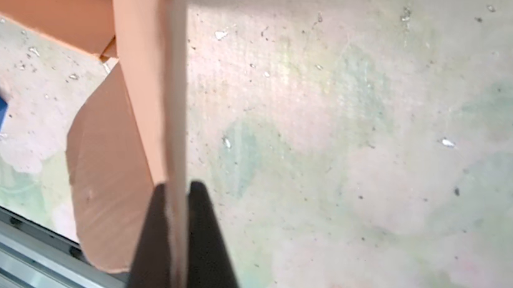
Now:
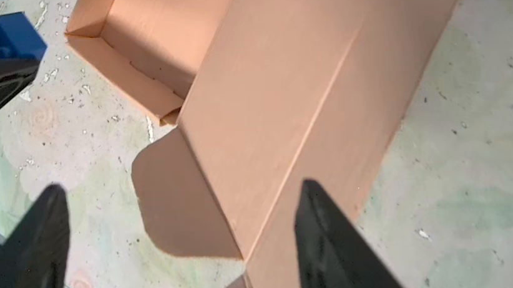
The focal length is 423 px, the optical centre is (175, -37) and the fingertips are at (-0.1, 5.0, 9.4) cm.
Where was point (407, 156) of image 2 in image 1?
[418, 59]
